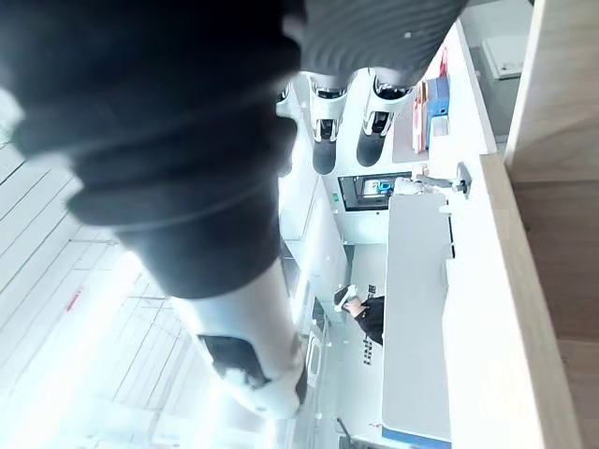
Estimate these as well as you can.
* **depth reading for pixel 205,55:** 4.6 inches
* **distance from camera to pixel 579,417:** 13.9 inches
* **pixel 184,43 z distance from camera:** 4.2 inches
